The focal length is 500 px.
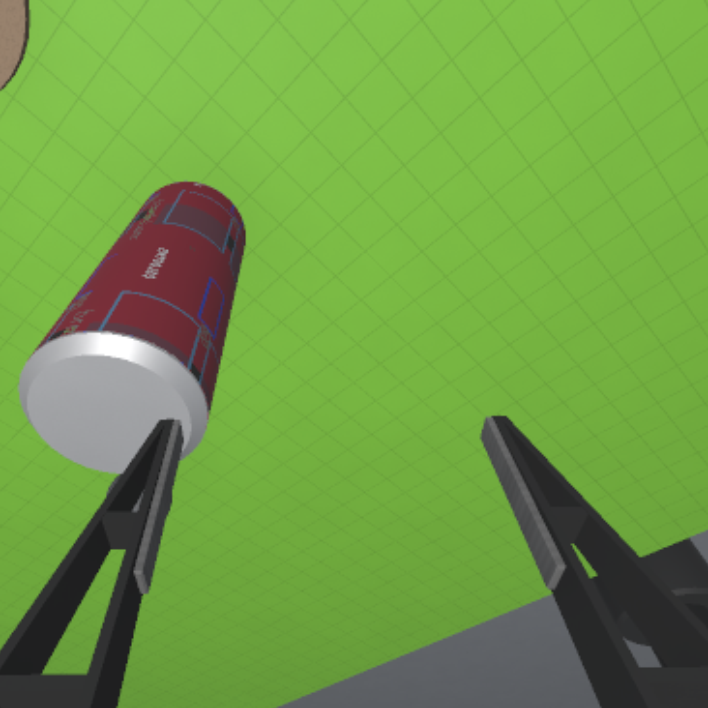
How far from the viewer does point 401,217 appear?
0.813 feet

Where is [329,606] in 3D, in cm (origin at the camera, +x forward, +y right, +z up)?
(46.0, -2.4, -22.2)

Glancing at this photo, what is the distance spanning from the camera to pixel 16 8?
172mm

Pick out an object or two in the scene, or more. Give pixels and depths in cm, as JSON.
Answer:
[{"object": "can", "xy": [142, 333], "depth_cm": 12.6}]

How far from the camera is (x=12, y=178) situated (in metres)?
0.214

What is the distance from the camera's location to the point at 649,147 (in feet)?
0.790

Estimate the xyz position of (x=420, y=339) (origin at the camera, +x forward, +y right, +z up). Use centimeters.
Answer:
(29.3, 3.6, 0.9)

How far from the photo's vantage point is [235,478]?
13.84 inches

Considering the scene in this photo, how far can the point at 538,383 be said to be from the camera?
1.055 feet

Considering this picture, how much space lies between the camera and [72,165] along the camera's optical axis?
214 millimetres

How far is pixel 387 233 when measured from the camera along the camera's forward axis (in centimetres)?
25.2
